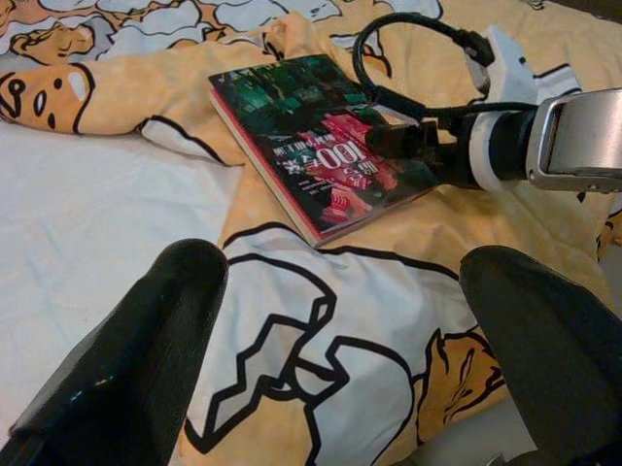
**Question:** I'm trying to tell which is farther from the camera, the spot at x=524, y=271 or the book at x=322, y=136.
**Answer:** The book at x=322, y=136.

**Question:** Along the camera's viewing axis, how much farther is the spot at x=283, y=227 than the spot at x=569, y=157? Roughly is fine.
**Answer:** 0.09 m.

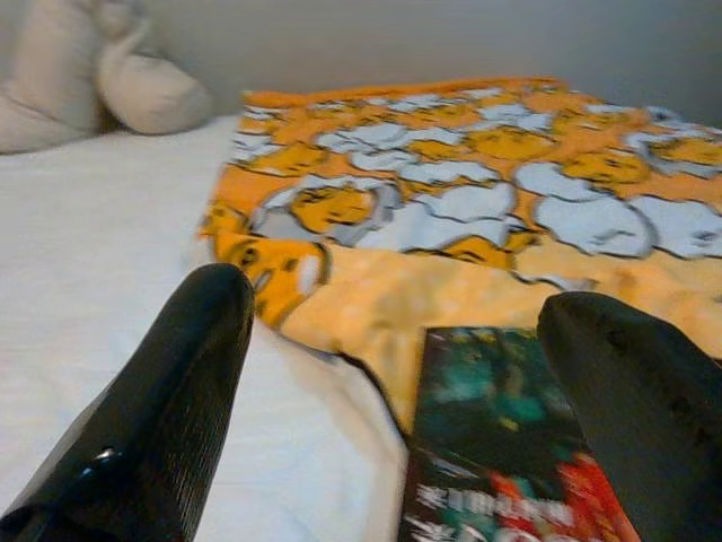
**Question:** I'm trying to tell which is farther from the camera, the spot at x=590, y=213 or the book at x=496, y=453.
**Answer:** The spot at x=590, y=213.

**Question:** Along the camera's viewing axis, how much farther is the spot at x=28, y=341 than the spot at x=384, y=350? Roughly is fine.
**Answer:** 0.09 m.

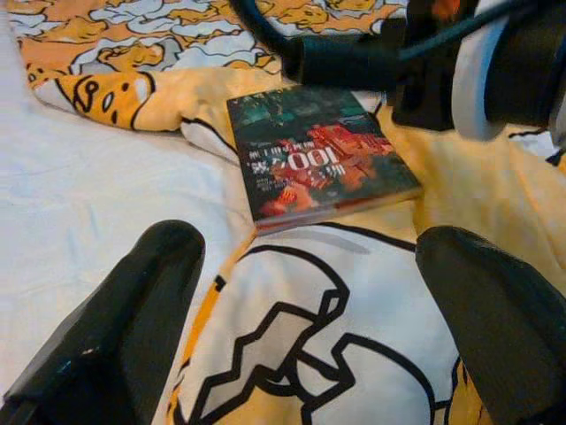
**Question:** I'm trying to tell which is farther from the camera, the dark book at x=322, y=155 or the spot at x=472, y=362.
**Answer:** The dark book at x=322, y=155.

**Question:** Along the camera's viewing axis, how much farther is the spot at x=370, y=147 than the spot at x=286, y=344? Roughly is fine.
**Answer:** 0.11 m.

